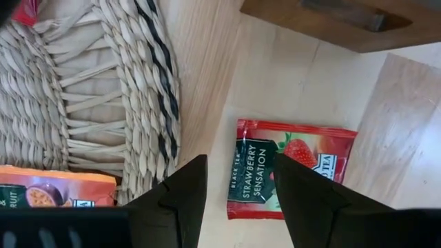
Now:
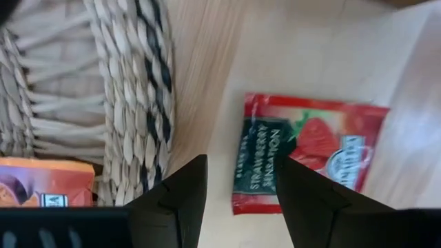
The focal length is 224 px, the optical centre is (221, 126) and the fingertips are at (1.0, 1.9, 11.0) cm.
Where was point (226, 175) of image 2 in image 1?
[222, 186]
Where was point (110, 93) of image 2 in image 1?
[130, 120]
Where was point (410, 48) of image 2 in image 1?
[373, 83]
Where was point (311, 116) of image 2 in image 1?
[292, 138]
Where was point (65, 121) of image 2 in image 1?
[94, 142]
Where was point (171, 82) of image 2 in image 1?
[178, 111]
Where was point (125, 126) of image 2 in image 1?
[140, 146]
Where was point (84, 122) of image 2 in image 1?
[108, 143]
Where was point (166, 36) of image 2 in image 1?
[174, 76]
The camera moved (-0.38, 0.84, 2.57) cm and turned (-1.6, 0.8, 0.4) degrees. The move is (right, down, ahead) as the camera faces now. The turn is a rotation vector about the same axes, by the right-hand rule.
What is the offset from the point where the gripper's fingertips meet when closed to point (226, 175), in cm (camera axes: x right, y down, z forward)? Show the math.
In image 1: (222, 186)
Lens distortion: small
Without the rotation = (222, 186) rotated by (1.6, -0.8, -0.4) degrees = (219, 179)
Parallax in x = 219 - 226 = -7 px, too small to triangulate
Estimated depth ≈ 12.0 cm
Right of the camera = (x - centre x) * depth / focal length = (226 - 221) * 12.0 / 224 = 0.3 cm
Down from the camera = (y - centre y) * depth / focal length = (175 - 126) * 12.0 / 224 = 2.6 cm
From the fingertips = (right, down, depth) - fingertips = (0.3, 2.6, 12.0) - (1.0, 1.9, 11.0) = (-0.7, 0.7, 1.0) cm
Between the fingers? maybe
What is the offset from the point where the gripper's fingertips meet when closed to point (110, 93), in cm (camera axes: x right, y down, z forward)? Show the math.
In image 1: (130, 120)
Lens distortion: small
Without the rotation = (130, 120) rotated by (1.6, -0.8, -0.4) degrees = (126, 114)
Parallax in y = 114 - 93 = 21 px
Pixels from centre = 114 - 126 = -12 px
Depth = (focal length * move down - pixels from centre * move ahead) / parallax = (224 * 0.84 - (-12) * 2.57) / 21 = (188.16 - (-30.84)) / 21 = 219 / 21 = 10.4 cm
Right of the camera = (x - centre x) * depth / focal length = (110 - 221) * 10.4 / 224 = -5.2 cm
Down from the camera = (y - centre y) * depth / focal length = (93 - 126) * 10.4 / 224 = -1.5 cm
From the fingertips = (right, down, depth) - fingertips = (-5.2, -1.5, 10.4) - (1.0, 1.9, 11.0) = (-6.2, -3.4, -0.6) cm
Between the fingers? no
